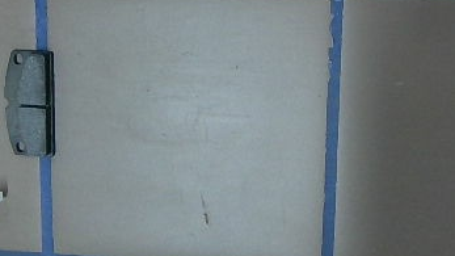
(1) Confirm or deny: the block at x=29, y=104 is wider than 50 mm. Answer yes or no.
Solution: No
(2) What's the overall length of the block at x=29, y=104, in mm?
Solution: Around 88 mm
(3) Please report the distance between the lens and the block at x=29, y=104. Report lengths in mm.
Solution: Around 497 mm
